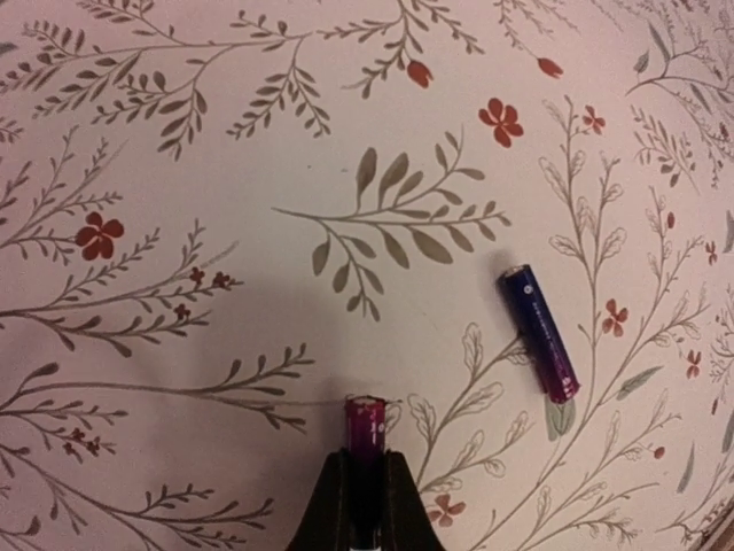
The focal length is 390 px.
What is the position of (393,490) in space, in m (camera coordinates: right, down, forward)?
(0.006, 0.046, 0.073)

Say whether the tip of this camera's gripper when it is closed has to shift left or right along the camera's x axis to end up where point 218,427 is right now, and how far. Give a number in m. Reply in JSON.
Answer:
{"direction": "left", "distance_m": 0.038}

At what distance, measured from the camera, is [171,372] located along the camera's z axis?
0.301 feet

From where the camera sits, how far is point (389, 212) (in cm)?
10.7

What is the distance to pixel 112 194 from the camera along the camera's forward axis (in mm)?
93

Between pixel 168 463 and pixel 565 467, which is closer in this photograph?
pixel 168 463

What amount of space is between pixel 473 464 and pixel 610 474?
0.064 meters

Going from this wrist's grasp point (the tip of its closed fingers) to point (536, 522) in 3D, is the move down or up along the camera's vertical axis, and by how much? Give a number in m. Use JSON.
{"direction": "down", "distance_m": 0.035}

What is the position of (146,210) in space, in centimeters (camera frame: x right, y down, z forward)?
(-5.9, -1.6, 9.4)

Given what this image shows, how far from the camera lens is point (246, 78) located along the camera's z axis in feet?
0.338

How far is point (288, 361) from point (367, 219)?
1.69 inches

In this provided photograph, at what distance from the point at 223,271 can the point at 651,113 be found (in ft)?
0.617

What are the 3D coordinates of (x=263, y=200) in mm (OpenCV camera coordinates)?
(-27, -19, 101)

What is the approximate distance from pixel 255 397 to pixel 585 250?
0.372ft

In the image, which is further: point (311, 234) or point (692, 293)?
point (692, 293)

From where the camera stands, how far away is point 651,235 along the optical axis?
5.01 inches

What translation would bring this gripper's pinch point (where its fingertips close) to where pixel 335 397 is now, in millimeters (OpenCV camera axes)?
(-8, -18, 5)

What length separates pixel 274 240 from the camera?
0.100 meters

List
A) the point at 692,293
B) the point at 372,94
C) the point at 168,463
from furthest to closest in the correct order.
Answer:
the point at 692,293 > the point at 372,94 > the point at 168,463

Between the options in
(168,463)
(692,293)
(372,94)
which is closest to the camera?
(168,463)

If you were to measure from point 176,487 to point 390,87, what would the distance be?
0.132 meters

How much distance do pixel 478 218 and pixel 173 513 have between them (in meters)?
0.124

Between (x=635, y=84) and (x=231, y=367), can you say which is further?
(x=635, y=84)

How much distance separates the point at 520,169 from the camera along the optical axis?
117 mm

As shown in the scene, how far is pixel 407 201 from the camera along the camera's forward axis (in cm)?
10.8

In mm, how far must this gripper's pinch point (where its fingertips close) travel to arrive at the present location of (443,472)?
26

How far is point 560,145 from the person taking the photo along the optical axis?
4.78 inches
